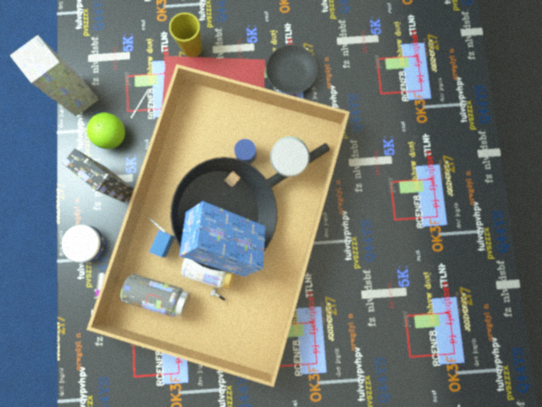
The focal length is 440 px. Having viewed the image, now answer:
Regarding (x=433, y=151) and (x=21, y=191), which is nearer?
(x=433, y=151)

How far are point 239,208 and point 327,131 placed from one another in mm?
276

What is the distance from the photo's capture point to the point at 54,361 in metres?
1.661

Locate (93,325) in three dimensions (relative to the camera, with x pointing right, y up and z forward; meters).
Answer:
(-0.370, -0.254, 0.921)

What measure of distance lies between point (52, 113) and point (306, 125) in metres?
1.248

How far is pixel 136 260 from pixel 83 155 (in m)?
0.268

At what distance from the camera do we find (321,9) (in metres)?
1.086

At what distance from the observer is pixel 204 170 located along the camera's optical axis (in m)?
0.935

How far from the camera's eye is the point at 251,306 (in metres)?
0.983

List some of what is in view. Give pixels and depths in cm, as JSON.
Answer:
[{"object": "jar", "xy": [155, 296], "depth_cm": 92.5}, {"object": "block", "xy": [162, 244], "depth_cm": 95.9}, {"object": "can", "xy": [290, 156], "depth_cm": 94.0}]

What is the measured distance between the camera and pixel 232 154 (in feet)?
3.387

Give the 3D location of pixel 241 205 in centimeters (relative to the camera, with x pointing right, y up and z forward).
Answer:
(-6.5, -0.5, 98.6)

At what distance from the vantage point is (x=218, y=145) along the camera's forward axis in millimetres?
1036

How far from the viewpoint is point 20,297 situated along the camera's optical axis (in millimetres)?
1695

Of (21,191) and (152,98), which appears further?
(21,191)

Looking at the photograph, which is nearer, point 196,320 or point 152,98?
point 196,320

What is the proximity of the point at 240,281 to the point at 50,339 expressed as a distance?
1.082m

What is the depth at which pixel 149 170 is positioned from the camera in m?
0.992
